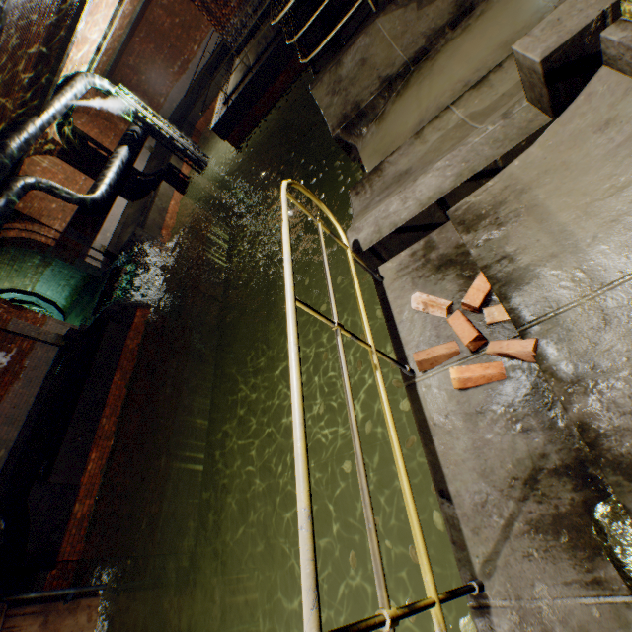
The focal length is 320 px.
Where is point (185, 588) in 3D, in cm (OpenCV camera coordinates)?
(-305, 633, 736)

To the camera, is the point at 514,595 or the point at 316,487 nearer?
the point at 514,595

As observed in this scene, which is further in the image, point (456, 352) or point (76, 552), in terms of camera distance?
point (76, 552)

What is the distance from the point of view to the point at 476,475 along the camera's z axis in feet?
6.14

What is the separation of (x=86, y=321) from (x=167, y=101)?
17.1 meters

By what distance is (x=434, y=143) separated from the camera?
3412 mm

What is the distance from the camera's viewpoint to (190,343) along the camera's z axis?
13.0m

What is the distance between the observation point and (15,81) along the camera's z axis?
8242 mm

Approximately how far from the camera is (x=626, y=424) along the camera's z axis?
146cm

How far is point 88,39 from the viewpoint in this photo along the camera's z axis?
11.8 m

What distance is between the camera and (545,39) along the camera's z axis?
196 cm

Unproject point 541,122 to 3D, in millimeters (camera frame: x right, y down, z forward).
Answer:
(1605, -1373, 2248)

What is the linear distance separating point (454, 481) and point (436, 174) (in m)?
2.39

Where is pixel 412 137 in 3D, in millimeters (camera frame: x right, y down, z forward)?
(1153, -2135, 3785)

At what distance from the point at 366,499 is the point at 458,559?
0.97 m

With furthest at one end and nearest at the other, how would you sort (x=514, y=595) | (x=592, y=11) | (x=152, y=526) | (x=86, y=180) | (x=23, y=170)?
(x=86, y=180), (x=23, y=170), (x=152, y=526), (x=592, y=11), (x=514, y=595)

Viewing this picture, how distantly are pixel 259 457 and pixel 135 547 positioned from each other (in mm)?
3882

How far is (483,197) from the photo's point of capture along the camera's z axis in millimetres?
2498

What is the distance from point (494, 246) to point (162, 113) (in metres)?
28.2

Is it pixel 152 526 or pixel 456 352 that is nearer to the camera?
pixel 456 352

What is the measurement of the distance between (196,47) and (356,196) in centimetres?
2424

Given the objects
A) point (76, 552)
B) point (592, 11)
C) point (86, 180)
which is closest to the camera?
point (592, 11)

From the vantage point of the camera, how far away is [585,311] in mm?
1737
